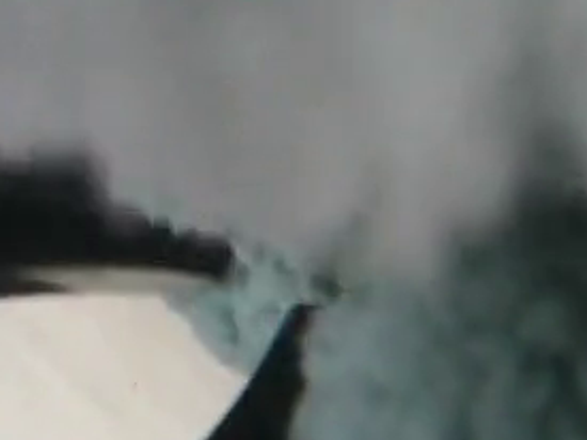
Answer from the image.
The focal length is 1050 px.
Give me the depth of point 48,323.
Its depth is about 276 millimetres.
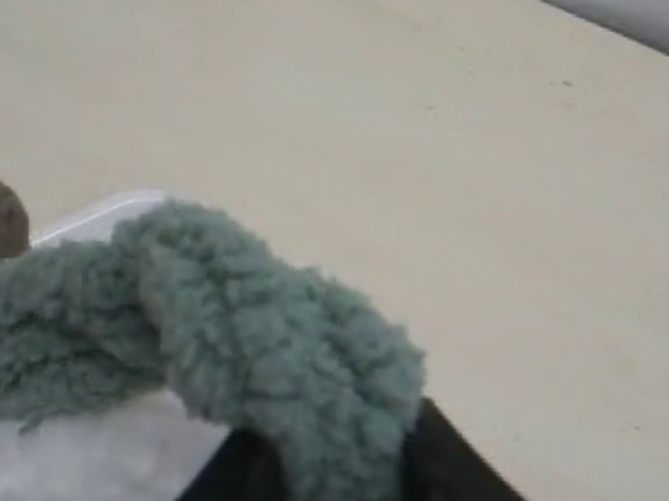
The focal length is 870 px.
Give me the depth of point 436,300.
Its depth is about 377 millimetres.
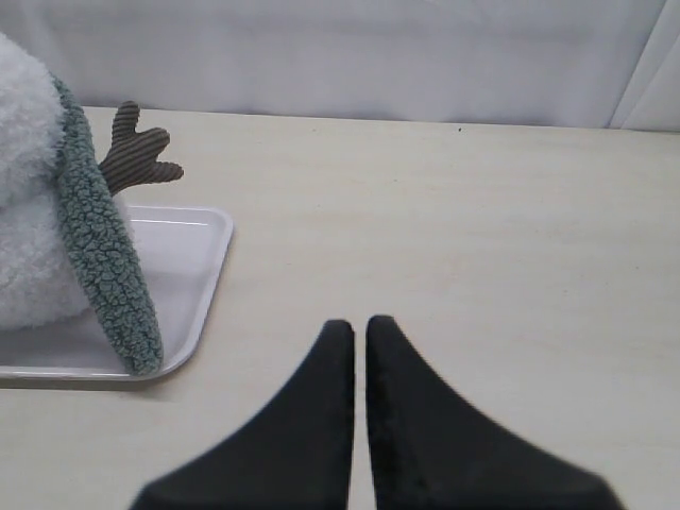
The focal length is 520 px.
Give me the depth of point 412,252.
Its depth is about 451 millimetres.
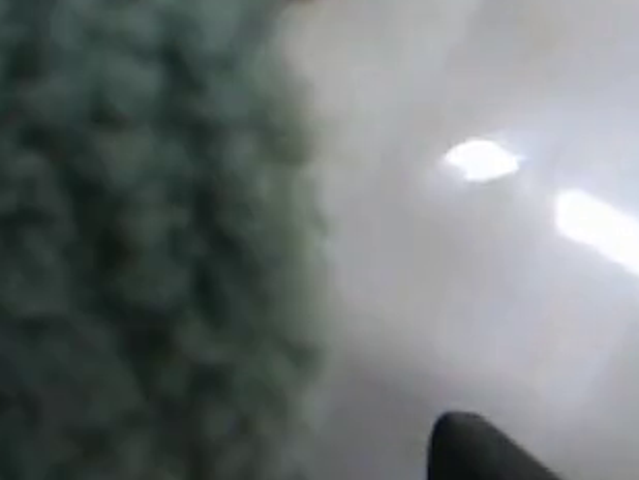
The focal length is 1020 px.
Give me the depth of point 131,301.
Its depth is about 60 millimetres.
